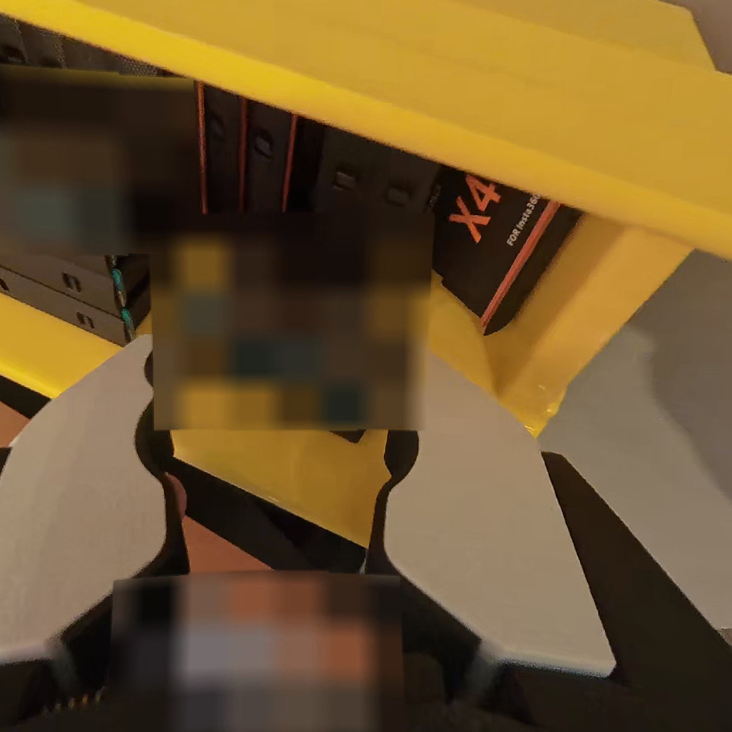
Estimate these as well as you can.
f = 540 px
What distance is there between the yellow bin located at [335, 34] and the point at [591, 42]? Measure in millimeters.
42 mm.
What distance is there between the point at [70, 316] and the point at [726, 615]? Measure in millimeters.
333 mm.
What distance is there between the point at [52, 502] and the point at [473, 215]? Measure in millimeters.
127 mm.
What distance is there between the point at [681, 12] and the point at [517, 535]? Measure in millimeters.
114 mm.
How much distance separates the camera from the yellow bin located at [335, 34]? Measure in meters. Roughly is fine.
0.07 m.
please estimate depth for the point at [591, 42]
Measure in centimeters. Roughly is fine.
9 cm.
